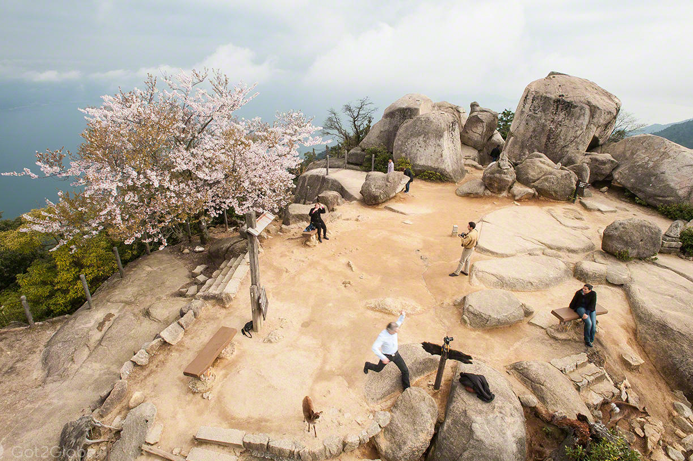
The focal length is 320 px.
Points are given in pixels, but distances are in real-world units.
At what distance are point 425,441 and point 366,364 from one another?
168 cm

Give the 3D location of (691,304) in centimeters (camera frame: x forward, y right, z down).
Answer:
(910, 965, 206)

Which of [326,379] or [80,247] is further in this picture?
[80,247]

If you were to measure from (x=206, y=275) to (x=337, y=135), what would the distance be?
74.3ft

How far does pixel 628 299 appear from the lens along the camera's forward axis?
31.6 feet

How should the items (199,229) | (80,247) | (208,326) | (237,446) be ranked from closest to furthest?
1. (237,446)
2. (208,326)
3. (80,247)
4. (199,229)

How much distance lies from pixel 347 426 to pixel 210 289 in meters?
6.36

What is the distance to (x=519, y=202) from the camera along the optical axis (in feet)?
55.5

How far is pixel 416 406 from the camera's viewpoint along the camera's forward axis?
6136 mm

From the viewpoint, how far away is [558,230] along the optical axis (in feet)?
45.2

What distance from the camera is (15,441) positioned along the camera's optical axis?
7.87 metres

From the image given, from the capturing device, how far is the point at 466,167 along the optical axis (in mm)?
24250

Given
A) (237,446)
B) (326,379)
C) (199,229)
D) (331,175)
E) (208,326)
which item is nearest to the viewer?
(237,446)

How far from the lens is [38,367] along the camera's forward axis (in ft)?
34.1

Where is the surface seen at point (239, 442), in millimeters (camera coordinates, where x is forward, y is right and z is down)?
(5838, -1908, 3793)

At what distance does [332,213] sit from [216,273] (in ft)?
19.0

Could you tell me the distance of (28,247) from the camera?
55.2 feet

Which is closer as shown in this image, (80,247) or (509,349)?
(509,349)

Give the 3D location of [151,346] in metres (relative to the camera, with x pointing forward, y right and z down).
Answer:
(8.08, -4.84, 2.87)

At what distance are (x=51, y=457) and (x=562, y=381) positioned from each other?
11.4 m

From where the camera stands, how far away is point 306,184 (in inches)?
918

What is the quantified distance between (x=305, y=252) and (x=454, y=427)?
25.6 feet
